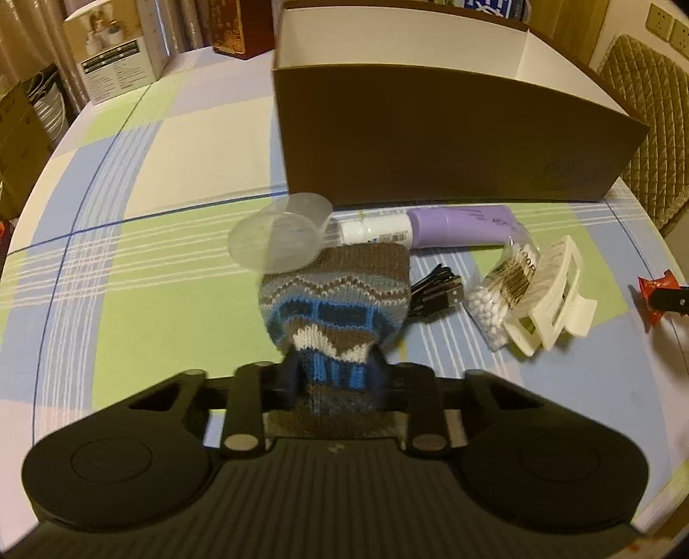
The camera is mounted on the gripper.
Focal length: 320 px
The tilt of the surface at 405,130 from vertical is 0°.
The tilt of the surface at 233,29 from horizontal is 89°.
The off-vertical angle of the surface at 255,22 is 1°.
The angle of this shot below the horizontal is 61°.
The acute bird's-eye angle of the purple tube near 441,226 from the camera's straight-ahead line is 71°.
